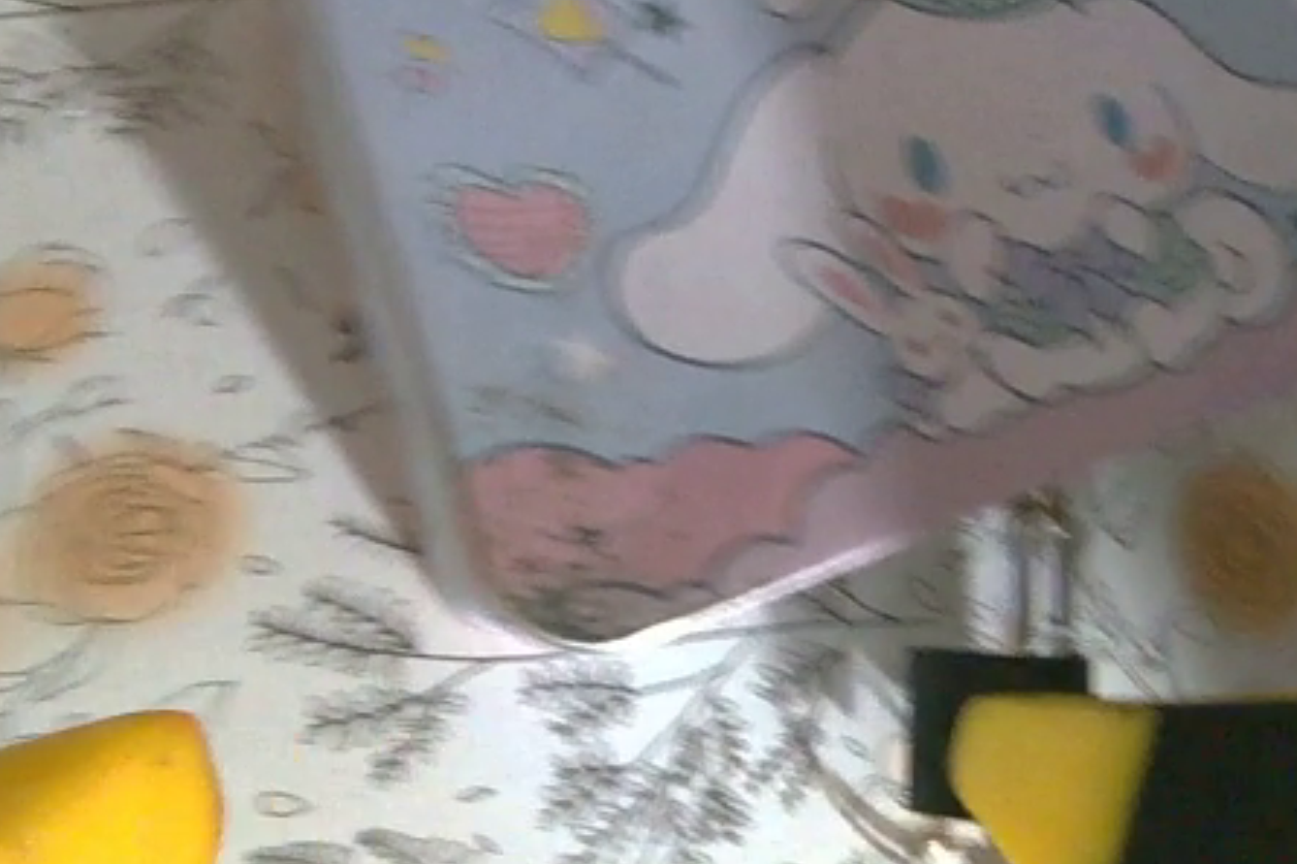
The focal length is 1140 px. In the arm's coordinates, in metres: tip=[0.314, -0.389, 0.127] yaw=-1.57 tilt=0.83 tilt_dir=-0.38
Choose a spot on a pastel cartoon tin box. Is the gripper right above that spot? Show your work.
Pastel cartoon tin box: at (824, 141)
Going straight down, the gripper lands at: (521, 731)
Gap right in the picture: about 0.021 m
Gap up in the picture: about 0.075 m
Picture right, in the arm's axes = (cos(yaw), sin(yaw)) = (cos(-1.57), sin(-1.57)) = (0.001, -1.000)
Picture up, in the arm's axes = (-sin(yaw), cos(yaw)) = (1.000, 0.001)
Move = gap right * picture right + gap up * picture up = 0.021 * (0.001, -1.000) + 0.075 * (1.000, 0.001) = (0.075, -0.021) m
New position = tip + move = (0.314, -0.389) + (0.075, -0.021) = (0.389, -0.410) m
Length of the move = sqrt(0.075^2 + (-0.021)^2) = 0.078 m
Lined up (within 0.02 m)? 0.078 >= 0.02, so no
